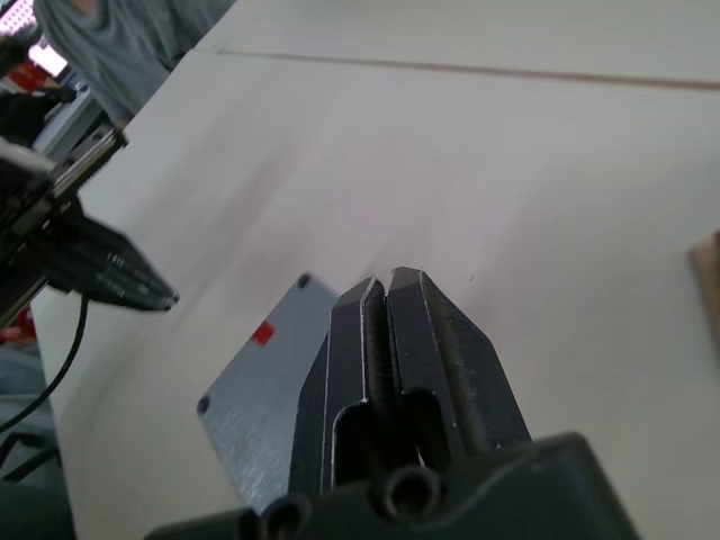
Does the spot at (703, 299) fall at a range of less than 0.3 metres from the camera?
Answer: yep
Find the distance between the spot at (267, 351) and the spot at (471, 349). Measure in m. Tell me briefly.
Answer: Close to 0.099 metres.
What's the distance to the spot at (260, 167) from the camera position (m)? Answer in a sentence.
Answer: The spot at (260, 167) sits about 0.335 metres away.
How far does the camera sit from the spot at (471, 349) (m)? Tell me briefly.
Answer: About 0.068 metres.
